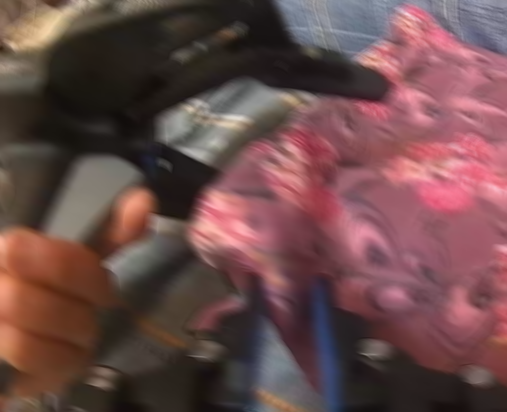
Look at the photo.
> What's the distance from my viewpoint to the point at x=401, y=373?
0.069 m
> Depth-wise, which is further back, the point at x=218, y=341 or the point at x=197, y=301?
the point at x=197, y=301
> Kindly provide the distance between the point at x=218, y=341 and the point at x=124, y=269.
0.129 m
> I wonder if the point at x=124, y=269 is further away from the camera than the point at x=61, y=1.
no
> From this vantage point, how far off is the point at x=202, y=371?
0.074 m
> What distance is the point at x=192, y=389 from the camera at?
0.067 m
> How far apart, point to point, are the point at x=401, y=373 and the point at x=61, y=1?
0.666 m
